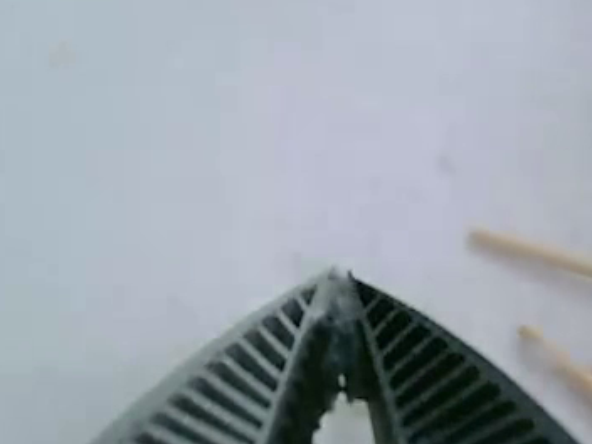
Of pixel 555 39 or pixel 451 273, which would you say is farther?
pixel 555 39

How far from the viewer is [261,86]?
1.035 feet

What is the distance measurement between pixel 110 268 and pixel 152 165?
0.152ft

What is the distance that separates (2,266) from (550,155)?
21.0 cm

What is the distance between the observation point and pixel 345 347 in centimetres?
12.6

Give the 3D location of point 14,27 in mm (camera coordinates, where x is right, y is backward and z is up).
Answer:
(-145, -407, 101)

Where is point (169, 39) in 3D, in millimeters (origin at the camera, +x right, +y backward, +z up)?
(-59, -356, 85)

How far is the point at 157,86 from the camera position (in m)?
0.339

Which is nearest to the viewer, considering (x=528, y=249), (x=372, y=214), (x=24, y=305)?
(x=528, y=249)

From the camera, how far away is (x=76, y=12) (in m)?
0.394

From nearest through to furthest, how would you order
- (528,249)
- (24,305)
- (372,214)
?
(528,249), (372,214), (24,305)

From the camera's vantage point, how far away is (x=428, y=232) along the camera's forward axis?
247mm

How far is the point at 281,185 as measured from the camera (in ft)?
0.924

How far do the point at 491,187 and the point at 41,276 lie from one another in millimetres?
170

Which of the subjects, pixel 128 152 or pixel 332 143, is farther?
pixel 128 152

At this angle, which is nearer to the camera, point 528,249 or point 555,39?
point 528,249

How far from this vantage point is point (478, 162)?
0.837 ft

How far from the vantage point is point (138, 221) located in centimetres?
29.8

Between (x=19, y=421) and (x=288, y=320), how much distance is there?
0.573ft

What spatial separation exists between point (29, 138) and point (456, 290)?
0.695 feet

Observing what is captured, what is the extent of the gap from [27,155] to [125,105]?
4.7 cm

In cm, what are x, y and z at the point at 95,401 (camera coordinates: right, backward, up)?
(-6.4, -26.0, -5.7)

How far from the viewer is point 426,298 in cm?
23.4
